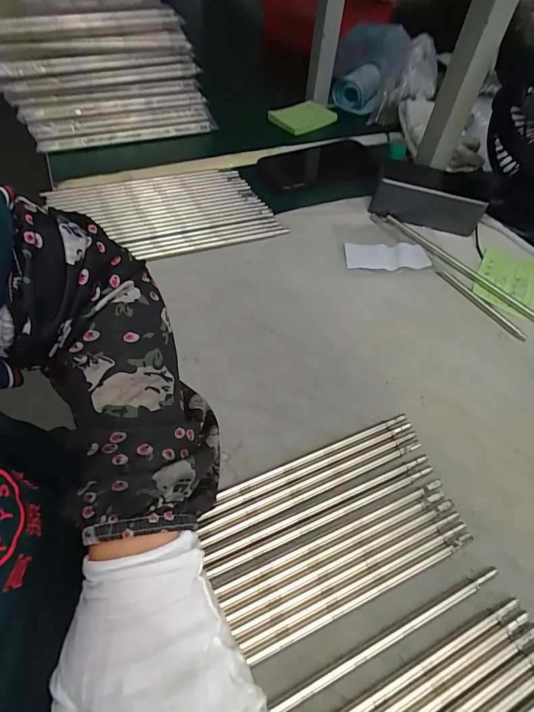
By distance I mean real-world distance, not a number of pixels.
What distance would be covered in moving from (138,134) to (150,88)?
70 mm

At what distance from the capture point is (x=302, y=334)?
0.38 meters

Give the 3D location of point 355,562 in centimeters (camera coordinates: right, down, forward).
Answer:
(5.8, 13.7, 25.9)

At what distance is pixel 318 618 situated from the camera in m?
0.24

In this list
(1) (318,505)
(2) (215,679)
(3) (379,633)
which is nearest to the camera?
(2) (215,679)

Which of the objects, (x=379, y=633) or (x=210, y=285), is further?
(x=210, y=285)

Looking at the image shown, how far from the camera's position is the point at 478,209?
469 mm

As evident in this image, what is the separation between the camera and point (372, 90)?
76.3 cm

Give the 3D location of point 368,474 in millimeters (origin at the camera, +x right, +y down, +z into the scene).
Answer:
(77, 90, 296)

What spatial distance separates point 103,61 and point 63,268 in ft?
1.73

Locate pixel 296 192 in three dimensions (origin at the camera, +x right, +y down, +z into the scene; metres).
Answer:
(0.039, -0.217, 0.521)

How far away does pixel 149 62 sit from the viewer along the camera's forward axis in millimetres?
596

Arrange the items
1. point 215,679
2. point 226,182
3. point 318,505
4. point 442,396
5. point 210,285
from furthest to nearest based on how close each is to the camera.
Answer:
point 226,182 > point 210,285 > point 442,396 > point 318,505 > point 215,679

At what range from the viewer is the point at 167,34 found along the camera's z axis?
0.57 meters

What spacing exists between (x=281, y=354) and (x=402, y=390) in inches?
4.44

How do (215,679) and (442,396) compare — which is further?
(442,396)

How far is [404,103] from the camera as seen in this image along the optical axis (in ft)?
2.13

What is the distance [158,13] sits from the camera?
0.58 metres

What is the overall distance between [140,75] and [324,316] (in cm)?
50.5

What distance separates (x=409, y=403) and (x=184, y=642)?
24.1 cm

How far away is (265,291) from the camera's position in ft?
1.36

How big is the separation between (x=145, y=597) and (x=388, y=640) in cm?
14.7

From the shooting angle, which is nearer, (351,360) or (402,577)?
(402,577)
